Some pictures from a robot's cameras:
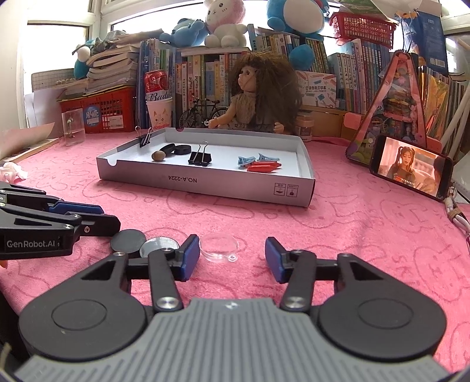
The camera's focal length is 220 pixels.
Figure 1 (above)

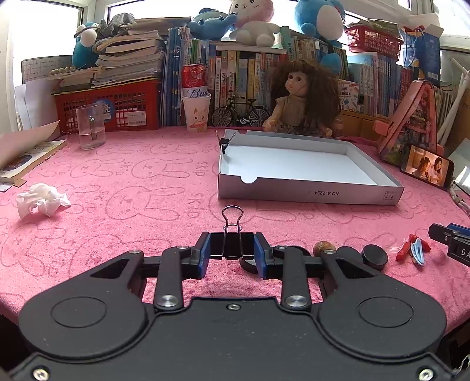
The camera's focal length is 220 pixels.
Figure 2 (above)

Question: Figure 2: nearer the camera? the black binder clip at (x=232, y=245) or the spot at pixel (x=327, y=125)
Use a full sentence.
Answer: Weighing the black binder clip at (x=232, y=245) against the spot at pixel (x=327, y=125) for camera distance, the nearer is the black binder clip at (x=232, y=245).

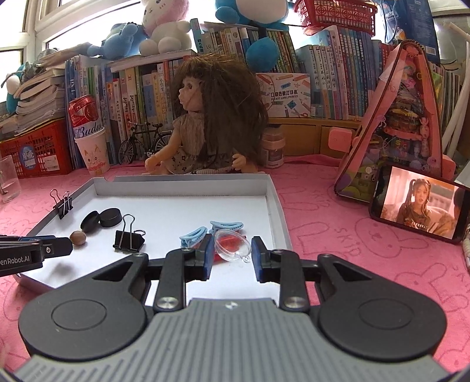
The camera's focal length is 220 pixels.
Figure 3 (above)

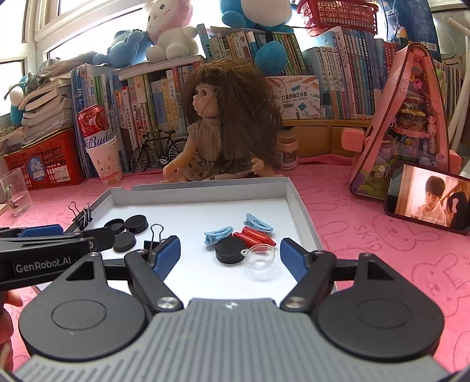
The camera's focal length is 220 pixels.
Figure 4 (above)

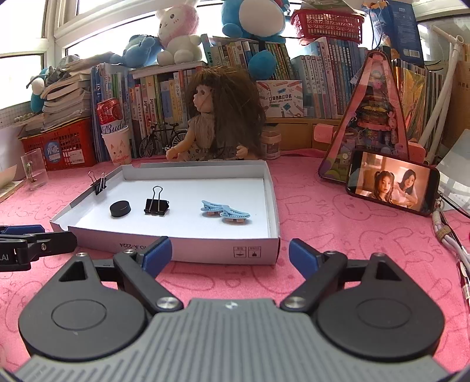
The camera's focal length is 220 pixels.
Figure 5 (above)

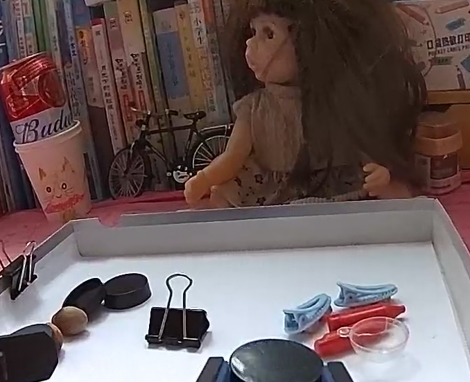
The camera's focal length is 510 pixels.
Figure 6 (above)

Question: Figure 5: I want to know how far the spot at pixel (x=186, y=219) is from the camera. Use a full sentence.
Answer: The distance between the camera and the spot at pixel (x=186, y=219) comes out to 11.8 in.

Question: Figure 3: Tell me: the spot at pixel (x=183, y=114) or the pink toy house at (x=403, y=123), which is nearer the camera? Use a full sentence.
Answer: Between the spot at pixel (x=183, y=114) and the pink toy house at (x=403, y=123), the one that comes first in depth is the pink toy house at (x=403, y=123).

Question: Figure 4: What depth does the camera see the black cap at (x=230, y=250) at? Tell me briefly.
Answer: The black cap at (x=230, y=250) sits 8.9 in from the camera.

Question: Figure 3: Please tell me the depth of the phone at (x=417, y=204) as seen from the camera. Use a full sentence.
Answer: From the lens, the phone at (x=417, y=204) is about 8.5 in away.

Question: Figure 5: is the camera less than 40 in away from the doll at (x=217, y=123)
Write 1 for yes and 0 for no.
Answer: 1

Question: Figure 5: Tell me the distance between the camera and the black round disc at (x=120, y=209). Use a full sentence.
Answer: The black round disc at (x=120, y=209) lies at roughly 11.9 in from the camera.

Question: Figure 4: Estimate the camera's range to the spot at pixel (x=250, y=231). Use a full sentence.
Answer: The camera is separated from the spot at pixel (x=250, y=231) by 9.9 in.

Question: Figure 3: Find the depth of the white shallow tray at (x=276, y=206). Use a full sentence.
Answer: Along the camera's viewing axis, the white shallow tray at (x=276, y=206) is 9.6 in out.

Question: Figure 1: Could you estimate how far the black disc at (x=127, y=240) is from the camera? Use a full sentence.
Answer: The black disc at (x=127, y=240) is at a depth of 6.8 in.

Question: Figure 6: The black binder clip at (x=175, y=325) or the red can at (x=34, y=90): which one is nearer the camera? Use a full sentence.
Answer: Between the black binder clip at (x=175, y=325) and the red can at (x=34, y=90), the one closer to the camera is the black binder clip.

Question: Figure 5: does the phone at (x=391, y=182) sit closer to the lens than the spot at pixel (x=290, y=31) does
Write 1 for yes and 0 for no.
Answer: 1

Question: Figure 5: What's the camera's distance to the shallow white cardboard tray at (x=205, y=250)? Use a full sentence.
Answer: In camera coordinates, the shallow white cardboard tray at (x=205, y=250) has a depth of 8.3 in.

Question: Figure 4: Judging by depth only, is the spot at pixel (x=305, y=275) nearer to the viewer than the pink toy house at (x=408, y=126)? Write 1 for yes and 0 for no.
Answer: 1

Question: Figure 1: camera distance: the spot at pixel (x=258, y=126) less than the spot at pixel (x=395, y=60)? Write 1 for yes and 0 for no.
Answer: 0

